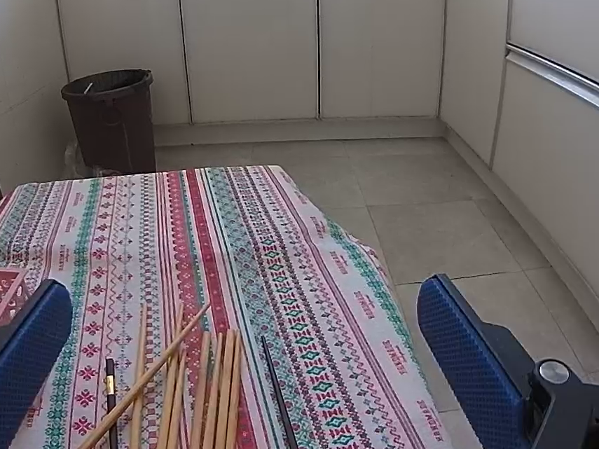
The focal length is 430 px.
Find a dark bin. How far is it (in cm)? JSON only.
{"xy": [111, 104], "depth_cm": 105.5}
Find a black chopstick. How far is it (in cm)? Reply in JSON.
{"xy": [289, 432], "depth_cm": 27.3}
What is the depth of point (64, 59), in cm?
128.0
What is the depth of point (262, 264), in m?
0.458
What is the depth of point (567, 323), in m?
0.600
